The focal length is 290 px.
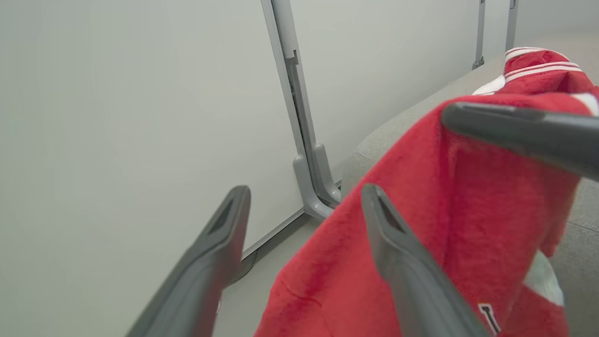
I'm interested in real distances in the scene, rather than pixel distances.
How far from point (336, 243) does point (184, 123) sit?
1.741 feet

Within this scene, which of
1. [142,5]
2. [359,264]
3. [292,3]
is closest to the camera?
[359,264]

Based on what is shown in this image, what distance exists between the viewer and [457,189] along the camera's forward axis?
0.367ft

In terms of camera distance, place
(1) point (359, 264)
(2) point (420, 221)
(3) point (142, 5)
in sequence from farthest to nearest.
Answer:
(3) point (142, 5), (1) point (359, 264), (2) point (420, 221)

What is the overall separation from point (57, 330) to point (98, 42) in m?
0.518

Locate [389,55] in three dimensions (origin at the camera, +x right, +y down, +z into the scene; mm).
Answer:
(298, -371, 954)

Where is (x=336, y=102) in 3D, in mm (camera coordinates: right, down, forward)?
(112, -193, 857)

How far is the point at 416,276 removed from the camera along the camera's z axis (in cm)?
6.9

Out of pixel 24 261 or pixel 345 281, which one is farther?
pixel 24 261

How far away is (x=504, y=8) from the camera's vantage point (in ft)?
3.944

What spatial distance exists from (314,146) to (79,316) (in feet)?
2.106

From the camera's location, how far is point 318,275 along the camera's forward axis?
0.148 m

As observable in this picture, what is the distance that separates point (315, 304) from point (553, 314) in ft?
0.360

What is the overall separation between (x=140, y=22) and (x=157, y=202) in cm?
32.9

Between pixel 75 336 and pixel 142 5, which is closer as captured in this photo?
pixel 142 5

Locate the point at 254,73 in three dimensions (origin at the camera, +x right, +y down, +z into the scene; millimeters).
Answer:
(-99, -213, 666)

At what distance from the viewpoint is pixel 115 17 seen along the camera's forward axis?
481mm

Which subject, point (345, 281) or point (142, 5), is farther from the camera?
point (142, 5)

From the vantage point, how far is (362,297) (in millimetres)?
130

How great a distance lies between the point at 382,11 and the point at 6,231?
3.297ft

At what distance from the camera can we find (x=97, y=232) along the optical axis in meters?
0.542

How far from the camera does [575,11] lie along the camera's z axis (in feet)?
3.225

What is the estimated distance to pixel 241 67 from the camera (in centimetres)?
64.3
